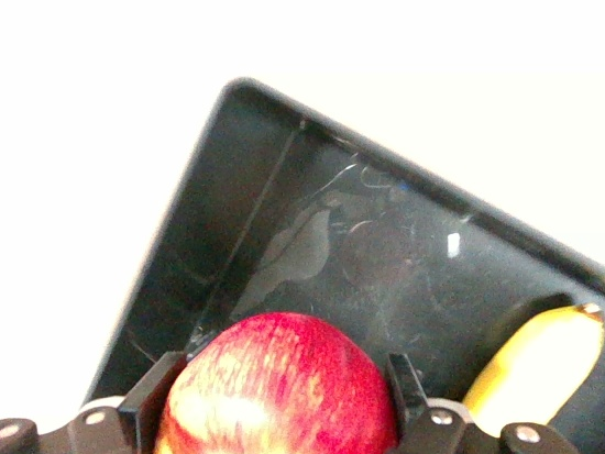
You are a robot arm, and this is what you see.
Operator: What's the camera's distance to the box floor at 319,251 (cm)?
Robot: The distance from the camera to the box floor at 319,251 comes out to 28.9 centimetres.
Operator: depth from camera for the point at 182,250
Give it in cm.
Robot: The range from the camera to the point at 182,250 is 23.1 centimetres.
Operator: closer to camera: the point at 100,419 or the point at 585,202?
Robot: Looking at the point at 100,419 and the point at 585,202, the camera sits closer to the point at 100,419.
Operator: Could you figure out which of the point at 474,367 and the point at 136,132 is farther away?
Robot: In this photo, of the point at 474,367 and the point at 136,132, the more distant one is the point at 136,132.
